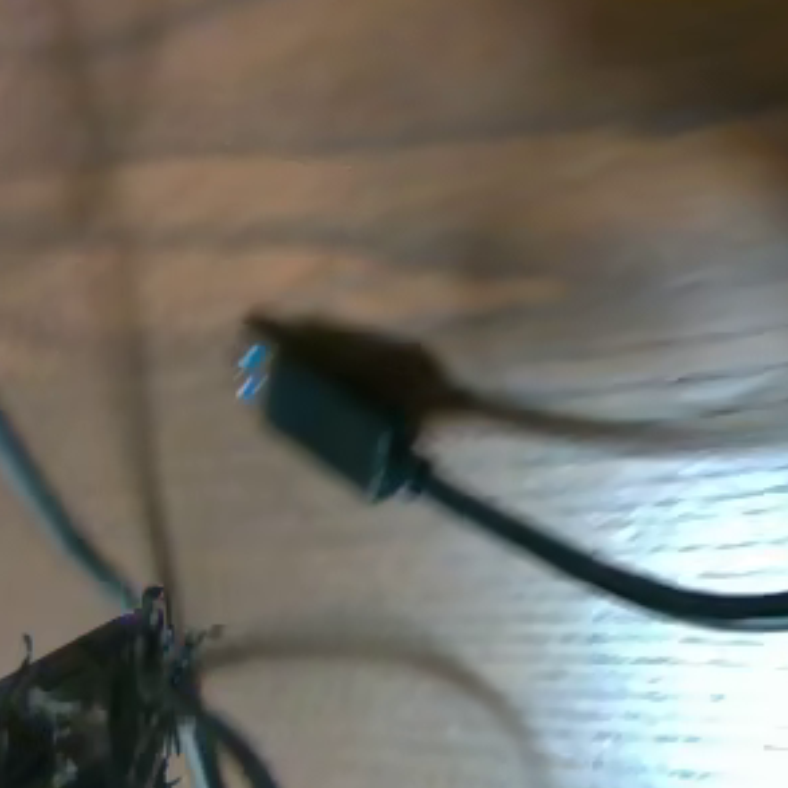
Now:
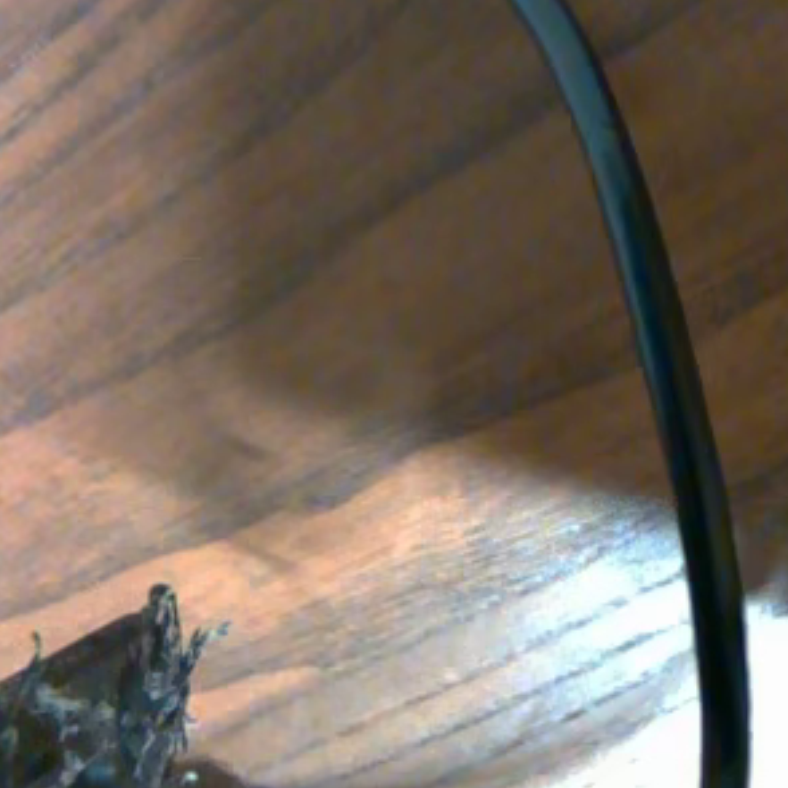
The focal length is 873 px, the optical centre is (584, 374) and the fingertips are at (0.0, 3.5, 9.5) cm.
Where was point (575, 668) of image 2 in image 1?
out of view
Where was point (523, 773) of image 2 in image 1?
[724, 439]
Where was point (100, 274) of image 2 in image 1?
out of view
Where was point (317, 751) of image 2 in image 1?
[537, 366]
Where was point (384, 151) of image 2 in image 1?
out of view
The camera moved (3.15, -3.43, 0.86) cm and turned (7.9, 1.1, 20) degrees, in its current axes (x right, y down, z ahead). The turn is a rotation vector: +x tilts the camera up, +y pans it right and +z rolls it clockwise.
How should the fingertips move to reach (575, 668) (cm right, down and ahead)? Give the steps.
In image 1: out of view, so can't triangulate
Depth ≈ 11.1 cm
Right of the camera = (x − centre x) × depth / focal length = (575 − 584) × 11.1 / 873 = -0.1 cm
Down from the camera = (y − centre y) × depth / focal length = (668 − 374) × 11.1 / 873 = 3.7 cm
From the fingertips = (right, down, depth) − fingertips = (-0.1, 3.7, 11.1) − (0.0, 3.5, 9.5) = (-0.1, 0.2, 1.6) cm
Is that point where the fingertips would close? maybe
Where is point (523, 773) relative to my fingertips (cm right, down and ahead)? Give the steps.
In image 1: (724, 439)
Lens distortion: small
With the camera's turn undone = (724, 439) rotated by (-7.9, -1.1, -20) degrees = (744, 509)
Shift in y = 509 − 773 = -264 px
Pixels from centre = 509 − 374 = 135 px
Depth = (focal length × move down − pixels from centre × move ahead) / shift = (873 × (-3.43) − 135 × 0.86) / (-264) = (-2994.39 − 116.1) / (-264) = -3110.49 / (-264) = 11.8 cm
Right of the camera = (x − centre x) × depth / focal length = (523 − 584) × 11.8 / 873 = -0.8 cm
Down from the camera = (y − centre y) × depth / focal length = (773 − 374) × 11.8 / 873 = 5.4 cm
From the fingertips = (right, down, depth) − fingertips = (-0.8, 5.4, 11.8) − (0.0, 3.5, 9.5) = (-0.8, 1.9, 2.3) cm
Is that point where the fingertips would close? no
